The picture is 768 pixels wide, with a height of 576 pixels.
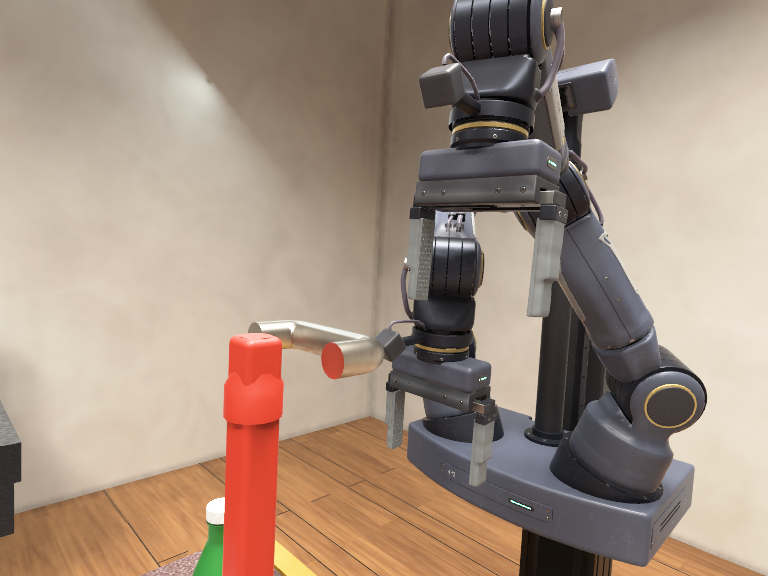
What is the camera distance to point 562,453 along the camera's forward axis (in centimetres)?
76.5

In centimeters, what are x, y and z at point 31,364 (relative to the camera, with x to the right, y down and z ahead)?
(-169.5, 36.8, 226.1)

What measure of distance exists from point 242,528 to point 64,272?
2540 millimetres

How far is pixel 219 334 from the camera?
2.921 meters

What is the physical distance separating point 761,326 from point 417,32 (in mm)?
2885

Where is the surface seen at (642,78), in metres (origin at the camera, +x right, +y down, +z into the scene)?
(1.330, -1.078, 2.420)

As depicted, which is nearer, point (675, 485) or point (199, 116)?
point (675, 485)

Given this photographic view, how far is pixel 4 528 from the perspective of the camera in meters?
1.615

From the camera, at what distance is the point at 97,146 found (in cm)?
237.9

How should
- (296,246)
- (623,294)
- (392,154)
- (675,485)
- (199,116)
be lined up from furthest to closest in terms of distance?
(392,154), (296,246), (199,116), (675,485), (623,294)

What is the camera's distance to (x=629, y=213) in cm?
247.1

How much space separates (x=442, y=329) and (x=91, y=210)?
246.7 cm

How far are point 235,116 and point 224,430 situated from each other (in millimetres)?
1964

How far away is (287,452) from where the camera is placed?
311.7 centimetres

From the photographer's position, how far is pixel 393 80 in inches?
144.89

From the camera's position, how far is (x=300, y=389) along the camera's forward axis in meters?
3.389

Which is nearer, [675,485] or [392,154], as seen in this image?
[675,485]

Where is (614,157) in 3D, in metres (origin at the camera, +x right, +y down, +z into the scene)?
(1.236, -0.700, 2.521)

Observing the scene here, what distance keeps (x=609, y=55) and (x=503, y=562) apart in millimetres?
2602

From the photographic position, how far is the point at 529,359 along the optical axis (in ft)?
9.460

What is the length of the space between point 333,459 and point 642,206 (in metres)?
2.342

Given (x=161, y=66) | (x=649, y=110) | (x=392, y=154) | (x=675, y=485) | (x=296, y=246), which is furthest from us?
(x=392, y=154)

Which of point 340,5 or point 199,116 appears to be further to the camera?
point 340,5
